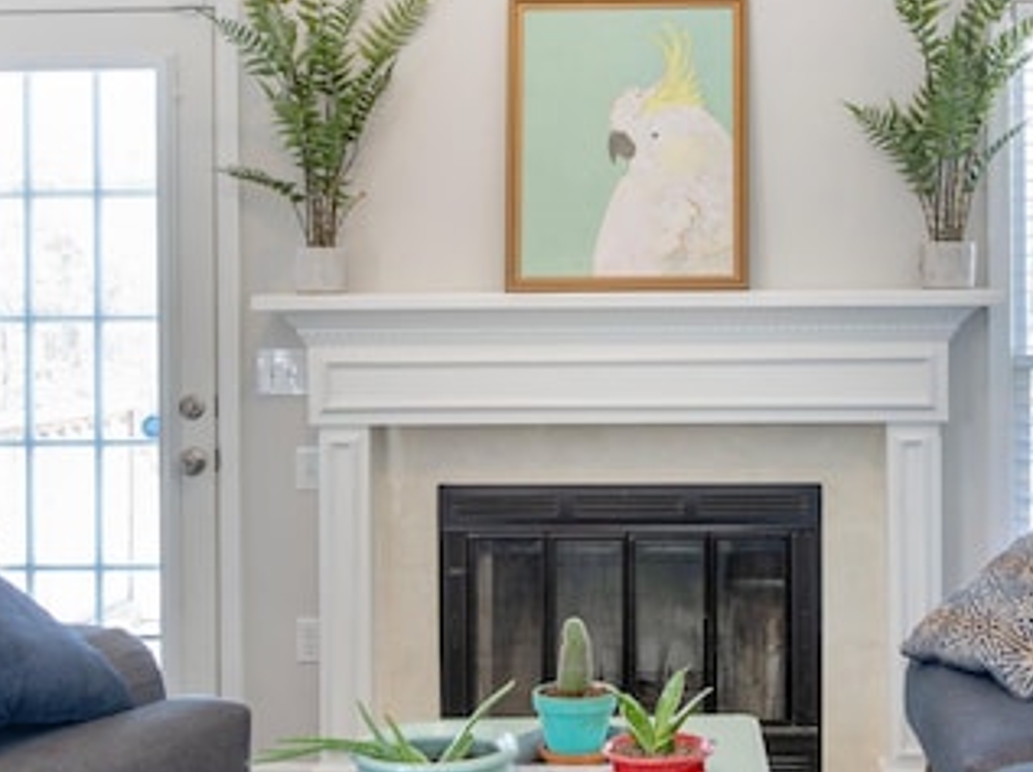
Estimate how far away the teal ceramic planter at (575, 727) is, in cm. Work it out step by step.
Opposite edges: (534, 705), (617, 705)
Real size: about 14.1 cm
Apparent size = 617 - 534 = 83 px
Focal length: about 1530 px
Depth = focal length * real size / apparent size = 1530 * 14.1 / 83 = 259.9 cm
